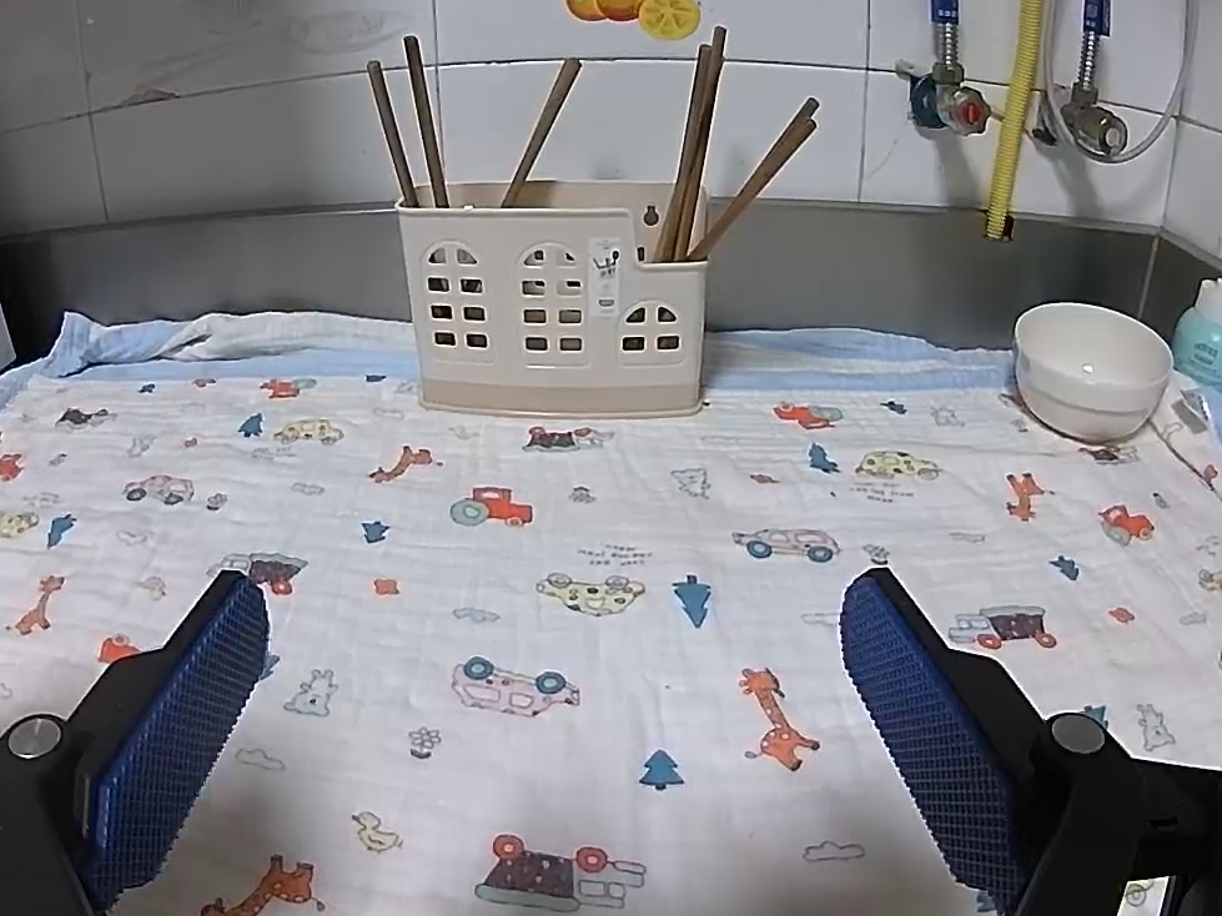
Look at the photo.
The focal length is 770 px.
[request] quick one: does the cream plastic holder seen at (539, 306) move right or left to get to the white bowl seen at (1081, 391)?
[reply] right
[request] Is the cream plastic holder seen at (539, 306) too wide for the robot's fingers, which open to 3.8 inches? True or false?
[reply] True.
